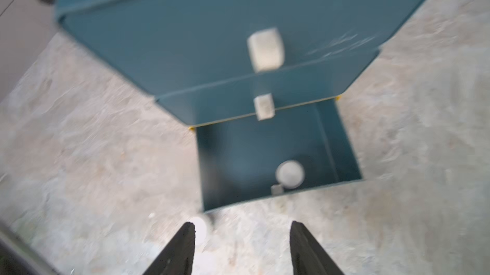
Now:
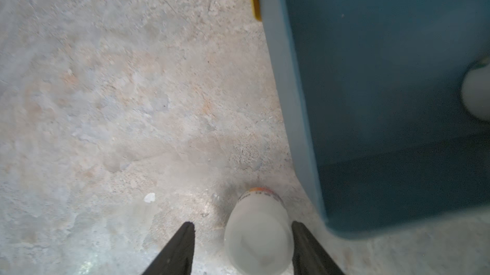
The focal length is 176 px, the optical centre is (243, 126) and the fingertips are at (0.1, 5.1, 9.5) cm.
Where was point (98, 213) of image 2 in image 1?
[124, 223]
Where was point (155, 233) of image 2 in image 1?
[151, 234]
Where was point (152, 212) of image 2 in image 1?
[151, 222]
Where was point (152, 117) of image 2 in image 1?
[158, 176]
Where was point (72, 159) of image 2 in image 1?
[115, 195]
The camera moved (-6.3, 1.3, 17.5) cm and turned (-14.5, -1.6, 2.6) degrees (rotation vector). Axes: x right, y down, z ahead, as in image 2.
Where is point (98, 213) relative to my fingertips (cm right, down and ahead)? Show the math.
In image 1: (124, 223)
Lens distortion: small
Without the rotation = (124, 223) rotated by (14.5, 1.6, -2.6) degrees = (145, 174)
Parallax in x = 145 − 98 = 47 px
Pixels from centre = 145 − 243 = -98 px
Depth = (focal length × move right − pixels from centre × move ahead) / parallax = (176 × (-6.3) − (-98) × 17.5) / 47 = (-1108.8 − (-1715)) / 47 = 606.2 / 47 = 12.9 cm
Right of the camera ≈ -10.7 cm
Down from the camera ≈ 6.0 cm
From the fingertips = (right, down, depth) − fingertips = (-10.7, 6.0, 12.9) − (0.1, 5.1, 9.5) = (-10.8, 0.9, 3.4) cm
Is that point where the fingertips would close? no
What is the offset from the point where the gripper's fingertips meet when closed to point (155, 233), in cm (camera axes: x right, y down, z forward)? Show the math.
In image 1: (151, 234)
Lens distortion: small, but non-square pixels can throw off triangulation
Depth by eye ≈ 12.7 cm
Right of the camera ≈ -6.4 cm
Down from the camera ≈ 7.2 cm
From the fingertips = (right, down, depth) − fingertips = (-6.4, 7.2, 12.7) − (0.1, 5.1, 9.5) = (-6.5, 2.1, 3.2) cm
Is that point where the fingertips would close? no
